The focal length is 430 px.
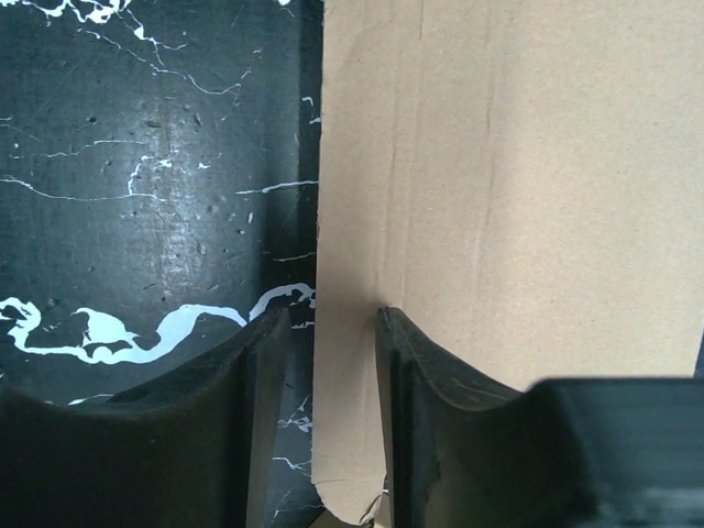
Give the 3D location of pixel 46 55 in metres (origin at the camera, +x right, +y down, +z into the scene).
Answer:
(-0.105, -0.073, 0.146)

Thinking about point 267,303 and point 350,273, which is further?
point 267,303

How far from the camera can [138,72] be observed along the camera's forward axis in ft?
0.497

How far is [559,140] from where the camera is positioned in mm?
155

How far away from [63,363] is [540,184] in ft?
0.641

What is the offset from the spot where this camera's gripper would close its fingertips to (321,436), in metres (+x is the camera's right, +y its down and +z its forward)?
(-0.004, 0.046, 0.011)

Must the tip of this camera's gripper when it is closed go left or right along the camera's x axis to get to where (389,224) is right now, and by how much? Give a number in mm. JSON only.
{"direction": "right", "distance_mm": 21}

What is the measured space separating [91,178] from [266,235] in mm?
66

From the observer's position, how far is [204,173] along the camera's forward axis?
162 mm

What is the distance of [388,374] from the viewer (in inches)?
4.27

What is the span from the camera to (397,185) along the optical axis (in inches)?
5.90

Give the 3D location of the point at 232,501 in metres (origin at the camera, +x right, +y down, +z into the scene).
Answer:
(-0.022, 0.042, 0.078)

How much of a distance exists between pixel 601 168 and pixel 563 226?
0.025 meters

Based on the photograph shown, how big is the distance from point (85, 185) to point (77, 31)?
5.2 centimetres

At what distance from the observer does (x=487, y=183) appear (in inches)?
6.03

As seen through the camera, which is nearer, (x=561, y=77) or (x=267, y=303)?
(x=561, y=77)

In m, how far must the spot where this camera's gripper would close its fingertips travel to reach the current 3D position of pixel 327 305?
0.006

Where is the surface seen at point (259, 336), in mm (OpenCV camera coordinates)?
(-24, 17, 111)

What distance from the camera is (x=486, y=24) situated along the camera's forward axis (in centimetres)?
14.5

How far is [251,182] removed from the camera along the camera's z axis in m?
0.166

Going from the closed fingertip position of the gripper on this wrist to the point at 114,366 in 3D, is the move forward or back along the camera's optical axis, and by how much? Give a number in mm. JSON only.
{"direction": "forward", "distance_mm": 24}

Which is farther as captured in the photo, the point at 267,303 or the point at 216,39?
the point at 267,303

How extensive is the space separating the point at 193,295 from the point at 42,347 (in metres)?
0.061

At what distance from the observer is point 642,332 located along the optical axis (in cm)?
17.3
